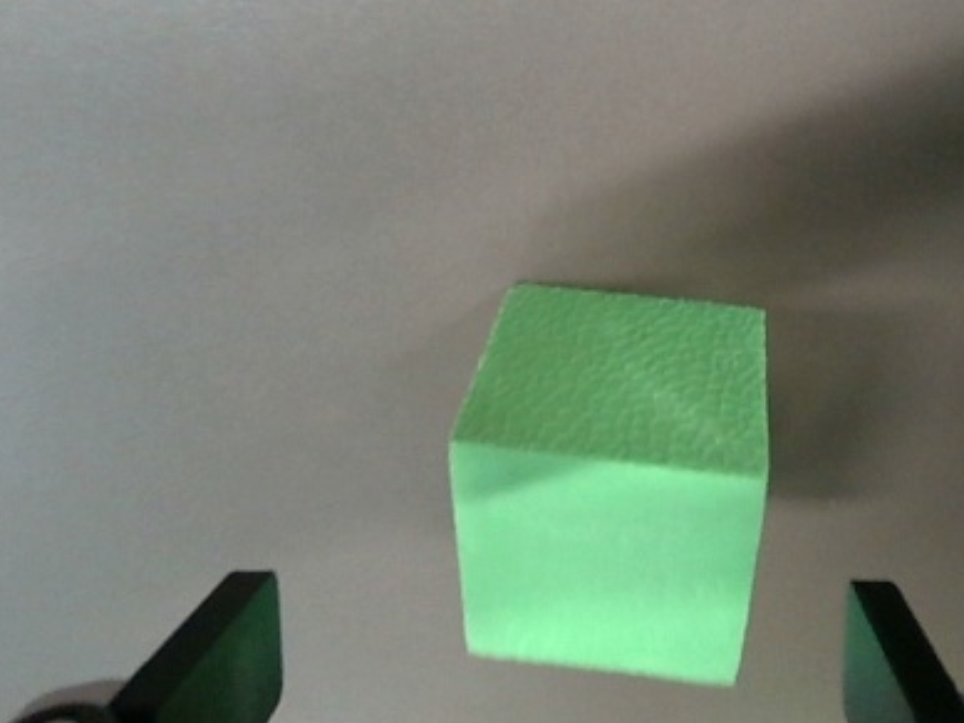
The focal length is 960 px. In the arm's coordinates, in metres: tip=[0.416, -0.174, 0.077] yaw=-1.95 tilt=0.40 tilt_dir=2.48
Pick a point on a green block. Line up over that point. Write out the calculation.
Green block: pixel (613, 476)
Going straight down, the gripper lands at: (588, 519)
Error right in the picture ≈ 0.004 m
Error up in the picture ≈ 0.010 m
Picture right, in the arm's axes = (cos(yaw), sin(yaw)) = (cos(-1.95), sin(-1.95)) = (-0.370, -0.929)
Picture up, in the arm's axes = (-sin(yaw), cos(yaw)) = (0.929, -0.370)
Move = error right * picture right + error up * picture up = 0.004 * (-0.370, -0.929) + 0.010 * (0.929, -0.370) = (0.008, -0.007) m
Goal = tip + move = (0.416, -0.174) + (0.008, -0.007) = (0.424, -0.181) m
Length of the move = sqrt(0.008^2 + (-0.007)^2) = 0.011 m
Lined up already (within 0.02 m)? 0.011 < 0.02, so yes
